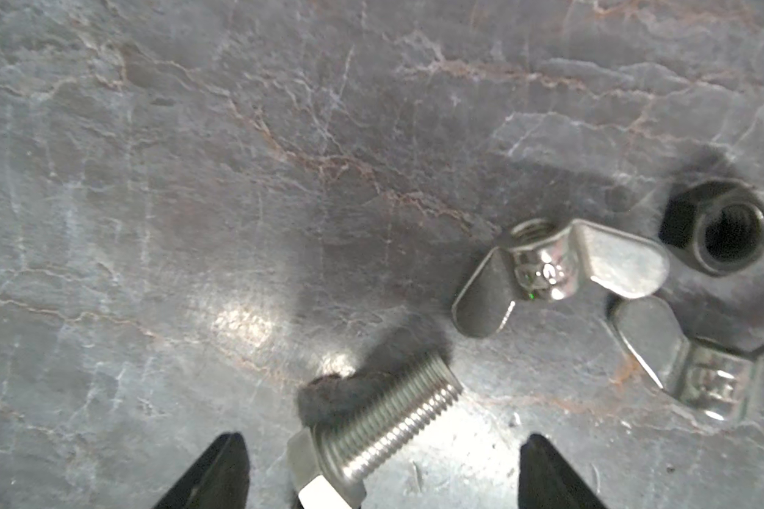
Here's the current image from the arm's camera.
Someone told to hand over the left one of the black nut at (716,228) and the silver hex-head screw at (375,431), as seen in this photo, gives the black nut at (716,228). Was that wrong? -> yes
If the camera pans steadily, which direction, right or left, keeps the black nut at (716,228) in view the longest? -> right
A scanner reads this picture one horizontal line at a time, beginning with the top line. Which of the silver hex-head screw at (375,431) or the black nut at (716,228) does it reach first? -> the black nut
